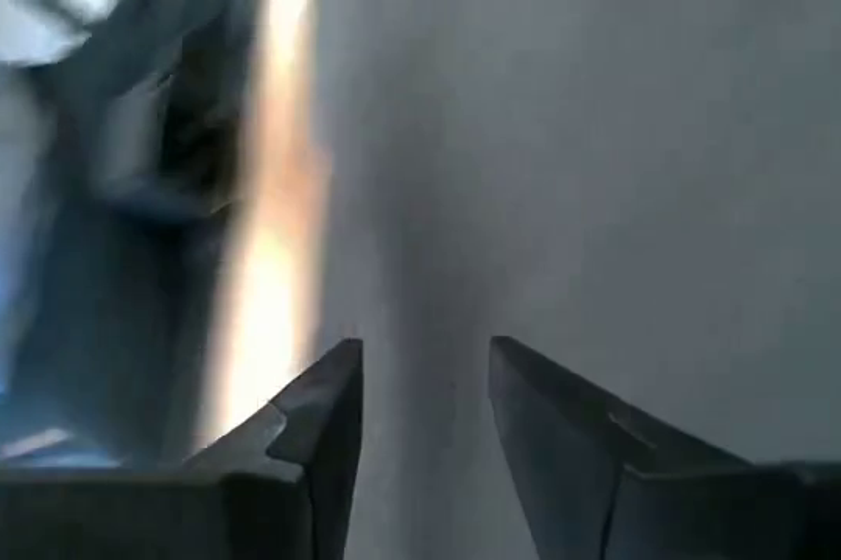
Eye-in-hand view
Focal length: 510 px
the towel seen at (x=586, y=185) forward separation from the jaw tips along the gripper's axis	2.5 in
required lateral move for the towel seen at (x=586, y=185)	right
